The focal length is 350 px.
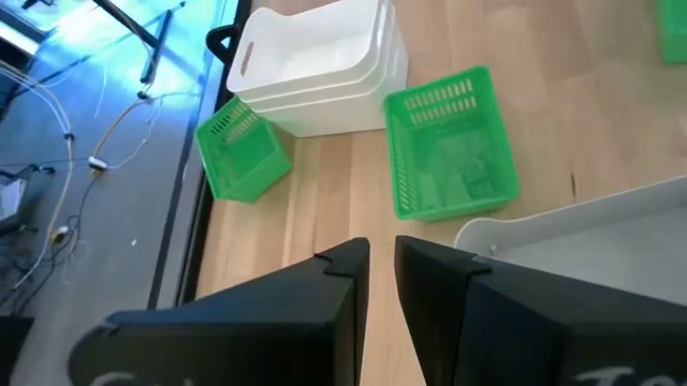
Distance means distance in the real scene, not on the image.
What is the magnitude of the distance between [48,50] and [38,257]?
2.122 m

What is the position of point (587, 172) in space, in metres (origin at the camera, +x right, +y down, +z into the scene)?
(0.215, -0.021, 0.308)

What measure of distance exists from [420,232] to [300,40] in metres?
0.297

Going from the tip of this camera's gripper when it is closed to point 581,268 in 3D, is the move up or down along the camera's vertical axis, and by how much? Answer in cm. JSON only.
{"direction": "down", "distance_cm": 4.1}

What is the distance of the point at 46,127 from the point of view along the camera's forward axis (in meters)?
2.863

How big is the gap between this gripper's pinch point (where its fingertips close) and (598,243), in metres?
0.266

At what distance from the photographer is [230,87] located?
0.402 m

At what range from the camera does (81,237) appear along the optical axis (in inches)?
82.44

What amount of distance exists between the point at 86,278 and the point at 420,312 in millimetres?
2393

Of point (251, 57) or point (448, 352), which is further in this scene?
point (251, 57)

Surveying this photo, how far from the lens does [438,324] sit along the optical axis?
0.222 ft

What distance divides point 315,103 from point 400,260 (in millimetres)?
327

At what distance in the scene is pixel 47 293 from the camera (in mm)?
2035

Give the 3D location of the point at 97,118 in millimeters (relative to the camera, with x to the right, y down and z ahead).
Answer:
(-1865, -579, 2572)

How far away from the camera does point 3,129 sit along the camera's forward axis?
3.187 metres

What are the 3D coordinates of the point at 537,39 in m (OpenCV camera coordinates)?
(0.207, -0.171, 0.375)

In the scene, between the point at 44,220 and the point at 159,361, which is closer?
the point at 159,361

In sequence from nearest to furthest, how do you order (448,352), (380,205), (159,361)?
(159,361) → (448,352) → (380,205)

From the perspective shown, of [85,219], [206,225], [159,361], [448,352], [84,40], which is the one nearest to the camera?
[159,361]

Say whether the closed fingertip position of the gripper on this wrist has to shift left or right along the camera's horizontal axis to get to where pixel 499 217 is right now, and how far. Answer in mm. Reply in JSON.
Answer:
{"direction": "right", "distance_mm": 134}

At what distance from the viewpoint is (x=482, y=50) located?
402 millimetres

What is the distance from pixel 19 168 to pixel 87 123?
839mm

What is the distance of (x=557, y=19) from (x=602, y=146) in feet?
0.520

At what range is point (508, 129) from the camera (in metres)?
0.355

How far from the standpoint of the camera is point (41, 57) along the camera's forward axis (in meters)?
3.205

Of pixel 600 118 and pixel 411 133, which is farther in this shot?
pixel 411 133

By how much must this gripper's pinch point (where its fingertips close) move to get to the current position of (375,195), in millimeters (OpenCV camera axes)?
(23, -19, 291)
